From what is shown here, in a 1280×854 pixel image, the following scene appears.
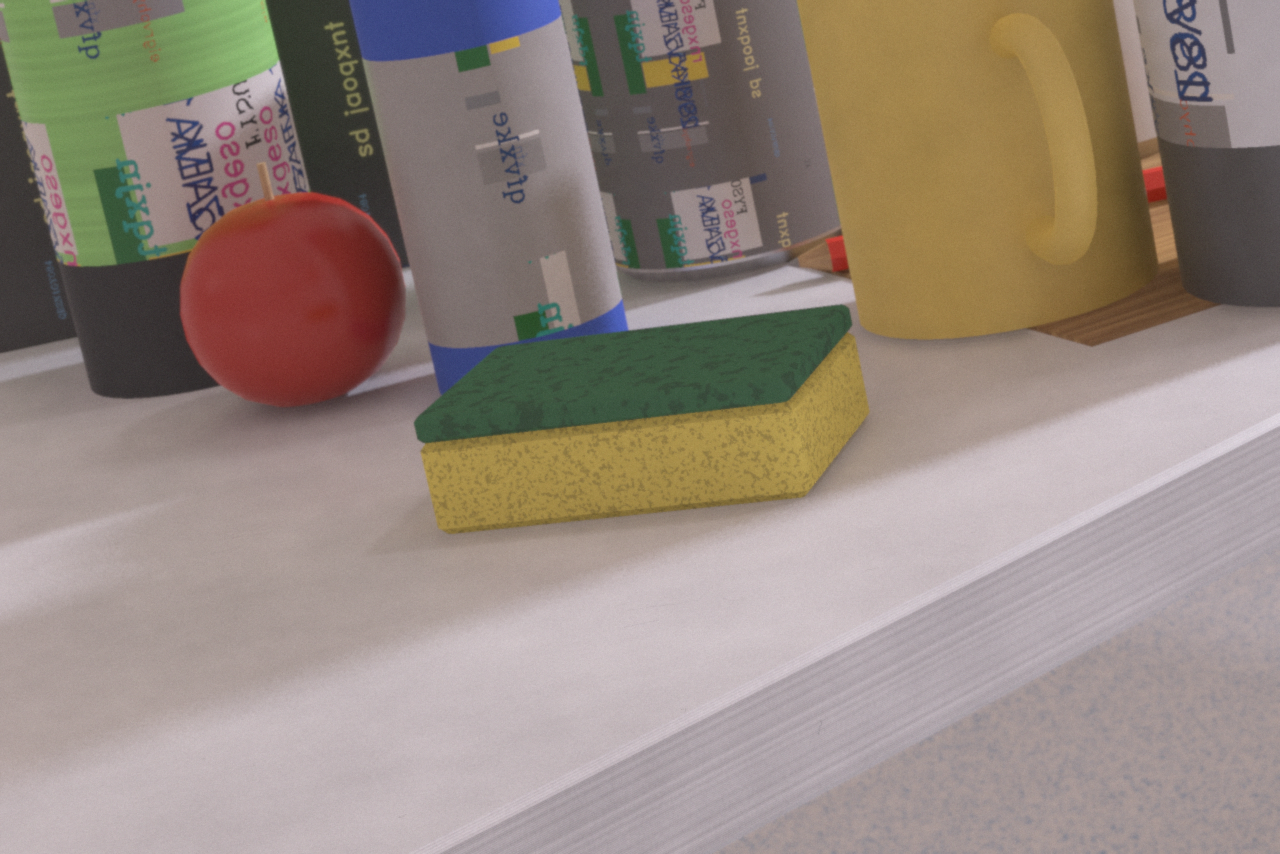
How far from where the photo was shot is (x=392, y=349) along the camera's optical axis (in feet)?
3.15

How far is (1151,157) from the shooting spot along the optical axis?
1.04 meters

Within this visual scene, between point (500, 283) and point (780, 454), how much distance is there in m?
0.15

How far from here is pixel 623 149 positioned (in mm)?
1000

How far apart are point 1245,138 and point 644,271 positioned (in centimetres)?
22.3

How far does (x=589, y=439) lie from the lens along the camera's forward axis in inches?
31.31

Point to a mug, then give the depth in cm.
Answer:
[980, 160], 87.1 cm

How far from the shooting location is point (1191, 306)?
2.852ft

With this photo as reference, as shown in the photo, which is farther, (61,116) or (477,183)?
(61,116)

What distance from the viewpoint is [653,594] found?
742mm

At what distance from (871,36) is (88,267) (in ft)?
0.85

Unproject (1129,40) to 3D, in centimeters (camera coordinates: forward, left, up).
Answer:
(102.6, -14.2, 11.2)

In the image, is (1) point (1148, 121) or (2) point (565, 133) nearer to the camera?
(2) point (565, 133)

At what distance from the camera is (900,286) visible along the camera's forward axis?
0.89 metres

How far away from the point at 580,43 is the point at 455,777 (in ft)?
1.25

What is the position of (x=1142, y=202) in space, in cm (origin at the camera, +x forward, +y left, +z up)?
(90.0, -12.8, 5.7)

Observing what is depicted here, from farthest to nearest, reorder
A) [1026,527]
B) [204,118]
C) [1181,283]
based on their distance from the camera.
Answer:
[204,118], [1181,283], [1026,527]

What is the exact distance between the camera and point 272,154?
1.01 metres
